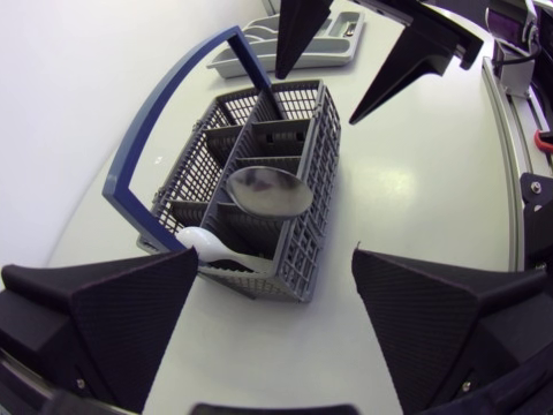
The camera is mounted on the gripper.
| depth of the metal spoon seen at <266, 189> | 0.13 m |
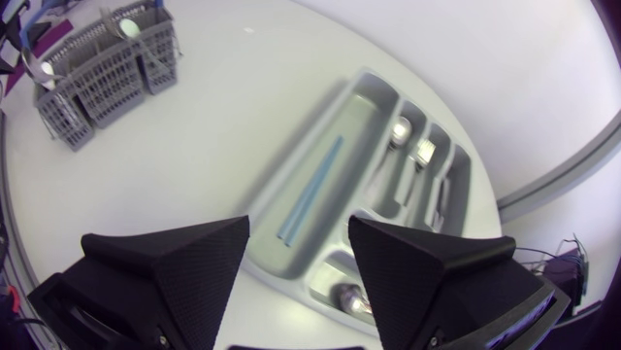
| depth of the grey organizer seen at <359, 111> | 0.37 m |
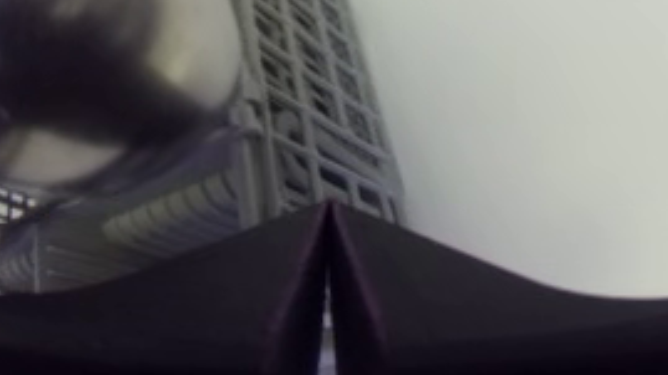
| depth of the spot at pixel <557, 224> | 0.20 m |
